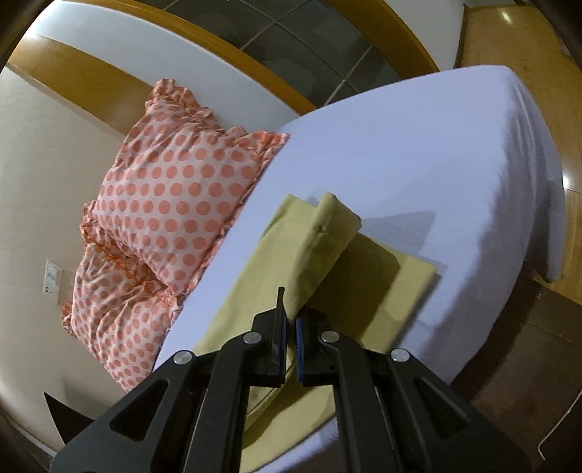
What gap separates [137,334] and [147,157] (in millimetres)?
439

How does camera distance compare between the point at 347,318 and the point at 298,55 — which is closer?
the point at 347,318

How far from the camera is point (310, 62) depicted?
88.0 centimetres

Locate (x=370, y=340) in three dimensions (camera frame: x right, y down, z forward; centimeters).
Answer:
(4.5, 5.8, 11.0)

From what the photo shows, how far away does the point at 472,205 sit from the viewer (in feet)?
0.329

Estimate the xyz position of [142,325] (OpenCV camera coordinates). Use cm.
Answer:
(-37.9, 22.5, 44.4)

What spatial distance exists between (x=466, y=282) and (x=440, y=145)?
115 millimetres

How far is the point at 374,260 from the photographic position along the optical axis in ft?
0.440

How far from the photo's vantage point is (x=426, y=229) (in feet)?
0.397

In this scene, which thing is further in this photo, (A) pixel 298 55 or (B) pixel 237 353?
(A) pixel 298 55

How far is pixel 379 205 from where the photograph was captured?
0.537 ft

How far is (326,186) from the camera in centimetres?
23.9

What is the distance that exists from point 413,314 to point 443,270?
0.030 m

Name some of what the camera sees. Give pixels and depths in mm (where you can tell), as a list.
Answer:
- pants (320, 247)
- sheet (418, 146): 157 mm

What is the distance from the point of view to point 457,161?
12.0 centimetres

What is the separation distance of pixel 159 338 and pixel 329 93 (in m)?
1.248

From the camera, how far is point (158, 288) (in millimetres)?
526

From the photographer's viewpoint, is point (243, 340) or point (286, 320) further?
point (286, 320)
